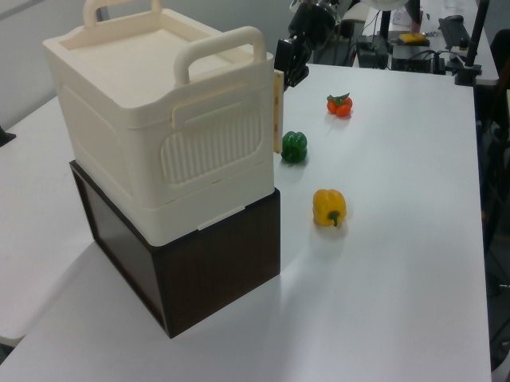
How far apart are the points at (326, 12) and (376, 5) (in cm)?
9.2
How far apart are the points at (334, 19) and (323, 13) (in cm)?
2.9
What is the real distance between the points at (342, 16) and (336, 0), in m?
0.041
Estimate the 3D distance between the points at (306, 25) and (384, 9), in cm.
15.0
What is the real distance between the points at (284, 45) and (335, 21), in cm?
13.2
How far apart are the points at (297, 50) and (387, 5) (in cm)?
17.9
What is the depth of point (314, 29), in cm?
86.9
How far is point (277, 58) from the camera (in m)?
0.868
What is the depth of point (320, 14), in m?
0.868
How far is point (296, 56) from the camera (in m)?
0.881
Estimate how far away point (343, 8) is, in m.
0.879
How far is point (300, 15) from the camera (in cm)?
87.8
